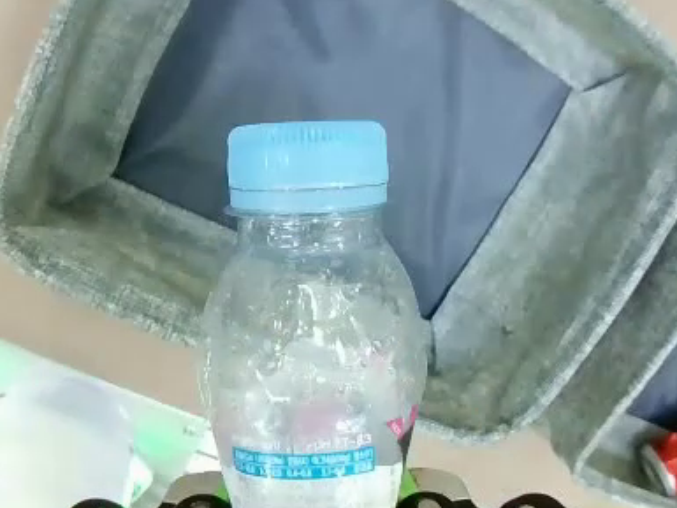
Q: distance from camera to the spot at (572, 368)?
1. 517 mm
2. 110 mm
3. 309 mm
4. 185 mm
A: 3
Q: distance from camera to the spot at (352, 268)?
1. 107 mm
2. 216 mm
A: 1
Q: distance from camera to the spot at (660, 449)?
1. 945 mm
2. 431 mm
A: 2
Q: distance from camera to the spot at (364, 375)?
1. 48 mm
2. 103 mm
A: 2
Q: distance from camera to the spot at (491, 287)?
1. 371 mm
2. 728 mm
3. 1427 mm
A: 1
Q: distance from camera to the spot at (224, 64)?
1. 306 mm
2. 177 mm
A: 1
